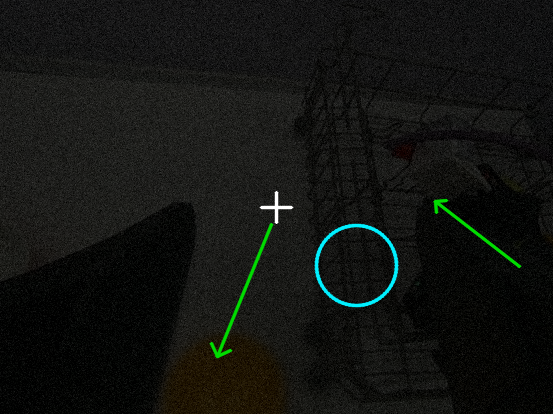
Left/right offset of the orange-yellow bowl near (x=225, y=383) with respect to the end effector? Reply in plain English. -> Best guess: 4.0in to the left.
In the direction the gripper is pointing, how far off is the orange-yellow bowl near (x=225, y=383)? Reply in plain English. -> Something like 1.3in.
